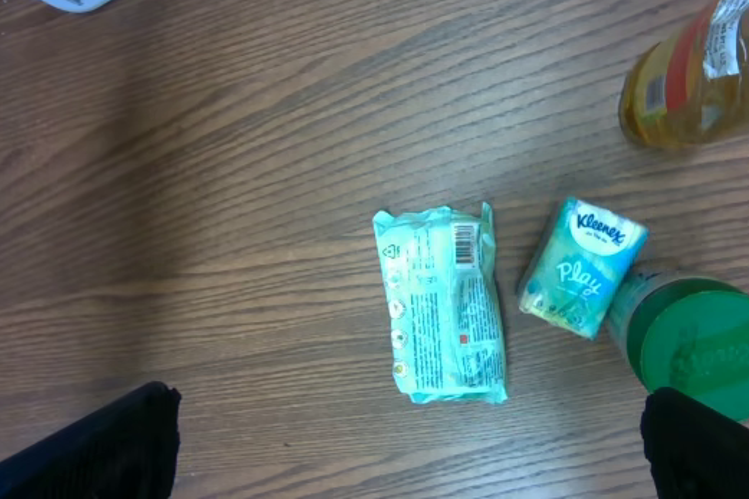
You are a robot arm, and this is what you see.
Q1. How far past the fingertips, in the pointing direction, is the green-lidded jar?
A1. Approx. 10.4 cm.

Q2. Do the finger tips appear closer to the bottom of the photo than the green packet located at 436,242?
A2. Yes.

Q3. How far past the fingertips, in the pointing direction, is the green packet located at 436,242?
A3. Approx. 19.3 cm.

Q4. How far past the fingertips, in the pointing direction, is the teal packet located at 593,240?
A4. Approx. 17.2 cm.

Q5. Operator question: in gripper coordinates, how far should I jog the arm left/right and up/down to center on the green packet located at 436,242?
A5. 0.8 cm right, 5.3 cm down.

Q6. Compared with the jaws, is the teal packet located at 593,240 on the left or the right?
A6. Right.

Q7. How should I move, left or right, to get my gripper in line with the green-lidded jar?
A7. Right.

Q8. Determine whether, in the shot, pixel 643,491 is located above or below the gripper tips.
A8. Below.

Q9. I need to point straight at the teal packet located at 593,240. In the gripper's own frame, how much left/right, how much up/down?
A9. 9.8 cm right, 4.2 cm down.

